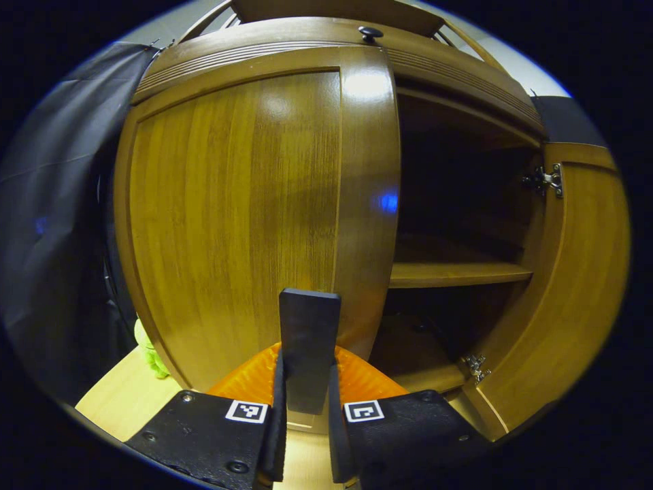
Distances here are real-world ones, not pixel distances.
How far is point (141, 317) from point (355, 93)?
0.28m

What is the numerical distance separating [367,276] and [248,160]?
0.334ft

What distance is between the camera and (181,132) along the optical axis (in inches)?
4.27

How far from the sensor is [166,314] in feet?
0.49

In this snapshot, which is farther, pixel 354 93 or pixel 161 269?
pixel 161 269

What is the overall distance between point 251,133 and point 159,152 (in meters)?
0.08

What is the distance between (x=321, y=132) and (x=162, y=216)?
0.420 feet

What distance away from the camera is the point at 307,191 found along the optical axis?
4.60 inches

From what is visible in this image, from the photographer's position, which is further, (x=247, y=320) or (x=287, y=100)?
(x=247, y=320)

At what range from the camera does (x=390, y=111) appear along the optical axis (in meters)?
0.09

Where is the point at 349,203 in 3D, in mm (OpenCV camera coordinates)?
(12, -24, 108)

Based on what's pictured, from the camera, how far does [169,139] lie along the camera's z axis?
0.360 feet

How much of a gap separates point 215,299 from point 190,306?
3.1cm

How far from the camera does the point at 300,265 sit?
0.13 meters

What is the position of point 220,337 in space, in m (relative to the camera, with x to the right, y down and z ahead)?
(-0.088, 0.090, 0.152)

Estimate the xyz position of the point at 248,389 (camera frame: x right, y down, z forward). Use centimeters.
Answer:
(-3.5, 7.7, 7.6)

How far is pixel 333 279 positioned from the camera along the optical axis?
120mm

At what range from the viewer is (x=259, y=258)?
0.13 metres

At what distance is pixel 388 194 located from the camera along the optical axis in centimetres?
10.4

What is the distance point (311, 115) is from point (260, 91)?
4.1 centimetres
